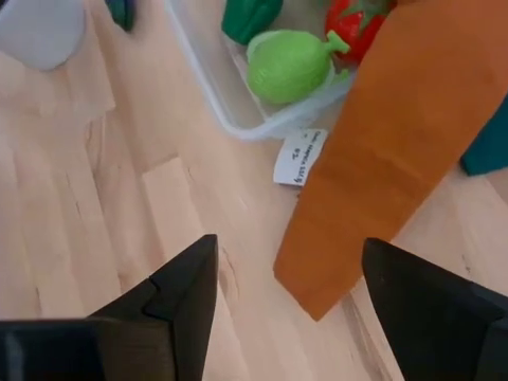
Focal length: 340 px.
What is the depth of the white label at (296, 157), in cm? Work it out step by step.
Real size ≈ 4.9 cm
Edges: (284, 184), (309, 130)
Size in the image = √((309 - 284)² + (184 - 130)²) = 60 px
Depth = focal length × real size / size in the image = 340 × 4.9 / 60 = 27.8 cm
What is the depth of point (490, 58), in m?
0.182
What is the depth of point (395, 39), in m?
0.184
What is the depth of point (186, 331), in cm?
7.0
